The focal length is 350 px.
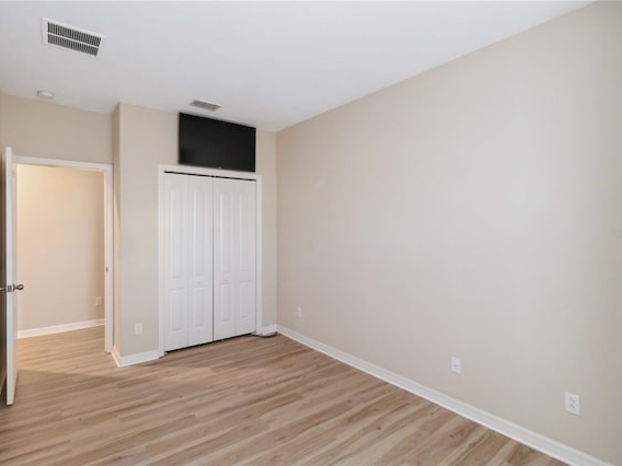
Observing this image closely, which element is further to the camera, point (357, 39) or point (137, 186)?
point (137, 186)

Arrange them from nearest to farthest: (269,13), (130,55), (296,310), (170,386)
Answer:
(269,13) → (130,55) → (170,386) → (296,310)

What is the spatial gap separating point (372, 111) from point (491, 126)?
1.17 meters

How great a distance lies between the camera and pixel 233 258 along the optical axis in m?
4.41

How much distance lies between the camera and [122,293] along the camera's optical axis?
3.54 m

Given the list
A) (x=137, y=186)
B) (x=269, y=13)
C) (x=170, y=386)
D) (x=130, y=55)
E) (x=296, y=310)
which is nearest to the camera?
(x=269, y=13)

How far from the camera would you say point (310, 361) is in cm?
371

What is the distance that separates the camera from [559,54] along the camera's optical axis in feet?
7.27

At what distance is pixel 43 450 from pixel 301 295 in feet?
9.00

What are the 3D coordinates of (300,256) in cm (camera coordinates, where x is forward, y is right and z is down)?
(434, -13, 29)

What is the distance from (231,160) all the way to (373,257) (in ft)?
7.01

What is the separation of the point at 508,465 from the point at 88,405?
3012 millimetres

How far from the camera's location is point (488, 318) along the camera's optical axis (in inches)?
101

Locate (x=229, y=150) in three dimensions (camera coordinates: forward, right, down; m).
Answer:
(4.26, -1.00, -1.01)

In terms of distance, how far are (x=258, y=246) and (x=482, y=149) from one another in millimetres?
2901

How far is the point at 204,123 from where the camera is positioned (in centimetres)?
405

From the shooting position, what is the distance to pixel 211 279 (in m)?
4.23

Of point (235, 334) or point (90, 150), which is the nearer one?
point (90, 150)

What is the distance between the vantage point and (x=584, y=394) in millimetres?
2144

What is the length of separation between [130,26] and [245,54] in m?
0.77

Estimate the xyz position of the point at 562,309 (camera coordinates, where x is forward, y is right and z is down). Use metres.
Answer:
(2.22, 1.55, 0.47)

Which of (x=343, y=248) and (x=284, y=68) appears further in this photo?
(x=343, y=248)

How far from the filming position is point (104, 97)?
3.37 metres
